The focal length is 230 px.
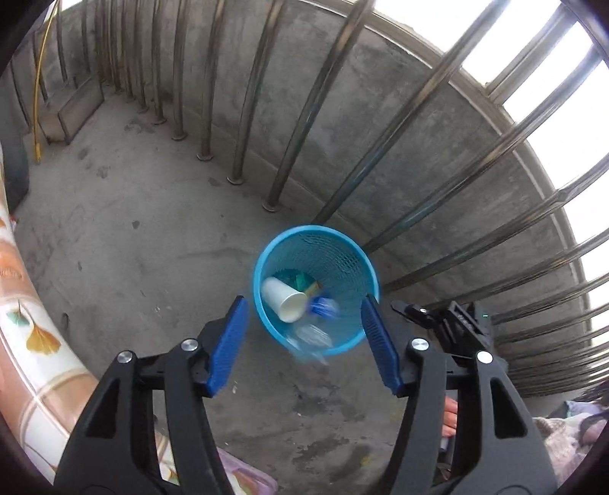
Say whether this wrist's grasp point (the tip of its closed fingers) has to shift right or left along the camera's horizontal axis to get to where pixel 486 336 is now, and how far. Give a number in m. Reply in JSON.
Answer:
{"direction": "right", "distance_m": 0.205}

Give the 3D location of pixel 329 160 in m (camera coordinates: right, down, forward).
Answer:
(0.067, -0.231, 0.630)

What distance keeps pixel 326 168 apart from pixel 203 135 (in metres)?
0.389

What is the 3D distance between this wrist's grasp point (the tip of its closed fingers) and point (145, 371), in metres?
0.092

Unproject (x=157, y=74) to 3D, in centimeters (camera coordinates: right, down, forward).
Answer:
(-49.6, -56.0, 50.6)

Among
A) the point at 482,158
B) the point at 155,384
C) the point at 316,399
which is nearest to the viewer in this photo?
the point at 155,384

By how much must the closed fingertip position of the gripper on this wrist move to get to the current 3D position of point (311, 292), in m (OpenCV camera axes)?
(0.013, 0.092, 0.454)

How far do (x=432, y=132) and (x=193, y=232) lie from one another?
647 mm

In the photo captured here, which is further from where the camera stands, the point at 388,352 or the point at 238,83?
the point at 238,83

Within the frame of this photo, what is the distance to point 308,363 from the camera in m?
0.558

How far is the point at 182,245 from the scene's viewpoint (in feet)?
1.858

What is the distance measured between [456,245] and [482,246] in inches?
8.24

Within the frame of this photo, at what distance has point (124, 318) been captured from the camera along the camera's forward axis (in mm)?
436

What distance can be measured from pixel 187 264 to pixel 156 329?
0.633 ft

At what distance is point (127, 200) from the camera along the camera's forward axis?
548 millimetres

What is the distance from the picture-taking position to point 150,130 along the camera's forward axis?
26.05 inches

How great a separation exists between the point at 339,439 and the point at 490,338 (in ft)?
1.806

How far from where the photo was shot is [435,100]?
1.165ft

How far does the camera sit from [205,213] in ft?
2.046

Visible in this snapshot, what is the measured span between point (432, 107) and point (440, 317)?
1.346 feet

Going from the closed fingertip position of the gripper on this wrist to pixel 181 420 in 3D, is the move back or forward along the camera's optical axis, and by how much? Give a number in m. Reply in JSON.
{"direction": "back", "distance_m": 0.086}

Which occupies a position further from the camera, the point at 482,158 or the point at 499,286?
the point at 499,286

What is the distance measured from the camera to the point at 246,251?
24.51 inches

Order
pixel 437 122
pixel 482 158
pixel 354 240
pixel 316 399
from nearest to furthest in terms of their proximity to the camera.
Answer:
pixel 482 158, pixel 437 122, pixel 316 399, pixel 354 240

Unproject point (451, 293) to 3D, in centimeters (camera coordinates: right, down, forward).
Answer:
(53.2, 18.6, 71.8)

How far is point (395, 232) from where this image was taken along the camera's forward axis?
0.493 metres

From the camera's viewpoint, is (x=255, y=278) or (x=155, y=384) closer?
(x=155, y=384)
